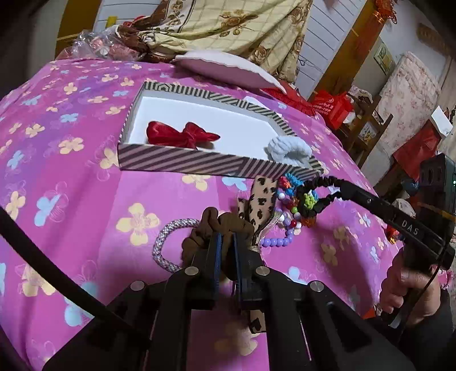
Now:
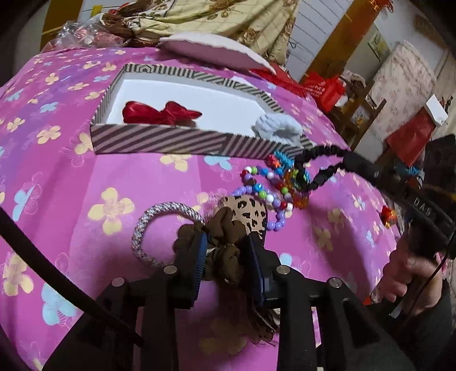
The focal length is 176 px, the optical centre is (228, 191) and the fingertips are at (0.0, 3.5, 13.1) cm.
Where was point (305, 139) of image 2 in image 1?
[314, 161]
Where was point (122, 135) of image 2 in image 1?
[148, 154]
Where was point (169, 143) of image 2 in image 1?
[191, 164]
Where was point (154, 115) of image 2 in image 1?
[176, 136]
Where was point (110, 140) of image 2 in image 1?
[135, 158]
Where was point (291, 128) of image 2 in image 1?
[301, 150]
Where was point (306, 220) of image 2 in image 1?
[314, 237]
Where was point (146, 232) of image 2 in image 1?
[165, 241]
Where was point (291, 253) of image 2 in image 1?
[299, 267]
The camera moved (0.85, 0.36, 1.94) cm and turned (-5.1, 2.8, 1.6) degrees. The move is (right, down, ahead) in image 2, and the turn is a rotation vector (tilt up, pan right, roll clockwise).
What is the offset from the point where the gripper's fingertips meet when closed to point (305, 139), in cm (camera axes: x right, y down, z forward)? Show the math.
Same point in image 1: (314, 161)
Lens distortion: too large to triangulate
Estimated depth ≈ 29.4 cm
Right of the camera ≈ 14.5 cm
Down from the camera ≈ -9.5 cm
From the fingertips = (right, down, depth) - fingertips = (14.5, -9.5, 29.4) - (0.0, 3.5, 13.1) = (14.5, -13.0, 16.3) cm
Between the fingers? no
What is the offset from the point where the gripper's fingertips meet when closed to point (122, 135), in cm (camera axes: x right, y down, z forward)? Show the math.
Same point in image 1: (148, 154)
Lens distortion: too large to triangulate
Estimated depth ≈ 14.0 cm
Right of the camera ≈ -10.1 cm
Down from the camera ≈ -5.4 cm
From the fingertips = (right, down, depth) - fingertips = (-10.1, -5.4, 14.0) - (0.0, 3.5, 13.1) = (-10.1, -8.9, 0.9) cm
Between the fingers? no
